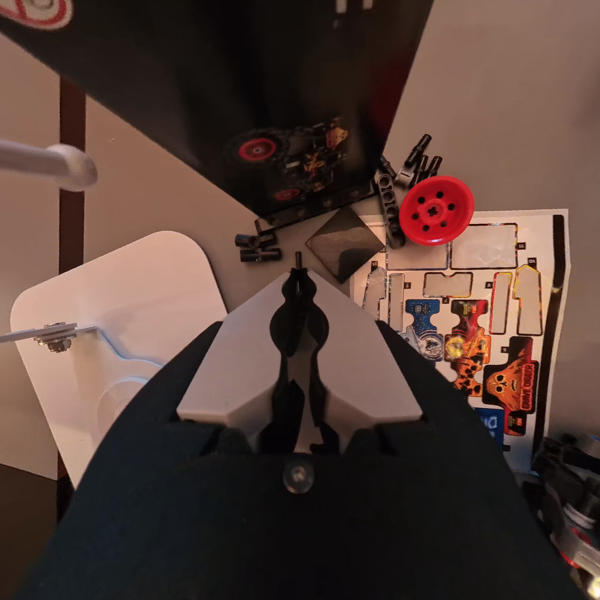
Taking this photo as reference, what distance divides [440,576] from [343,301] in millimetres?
79

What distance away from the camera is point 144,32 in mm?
41

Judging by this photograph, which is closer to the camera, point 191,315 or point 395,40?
point 395,40

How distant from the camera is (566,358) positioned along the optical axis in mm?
135

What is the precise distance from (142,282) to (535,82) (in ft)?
0.797

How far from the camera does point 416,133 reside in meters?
0.135

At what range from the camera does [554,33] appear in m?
0.120

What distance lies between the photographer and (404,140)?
0.136m

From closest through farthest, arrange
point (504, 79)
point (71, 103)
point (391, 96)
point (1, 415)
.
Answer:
point (391, 96) < point (504, 79) < point (71, 103) < point (1, 415)

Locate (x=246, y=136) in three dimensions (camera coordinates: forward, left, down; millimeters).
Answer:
(74, 15, -47)

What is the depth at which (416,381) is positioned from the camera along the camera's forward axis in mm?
72

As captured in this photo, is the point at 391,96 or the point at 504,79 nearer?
the point at 391,96

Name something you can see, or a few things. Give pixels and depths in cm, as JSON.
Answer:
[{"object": "black beam", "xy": [389, 208], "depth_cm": 13.9}, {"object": "grey table", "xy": [161, 199], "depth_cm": 16.4}, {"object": "small black pin", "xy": [298, 259], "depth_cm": 15.1}, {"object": "red wheel hub", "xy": [435, 210], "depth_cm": 12.7}, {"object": "black square tile", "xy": [345, 248], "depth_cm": 14.5}]

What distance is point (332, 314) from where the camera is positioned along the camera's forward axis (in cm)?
9.8

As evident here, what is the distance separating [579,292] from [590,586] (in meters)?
0.119

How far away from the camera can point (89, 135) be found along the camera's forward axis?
167mm

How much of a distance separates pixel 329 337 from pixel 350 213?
0.278ft

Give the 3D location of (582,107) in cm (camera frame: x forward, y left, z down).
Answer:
(12.2, -13.6, -9.3)
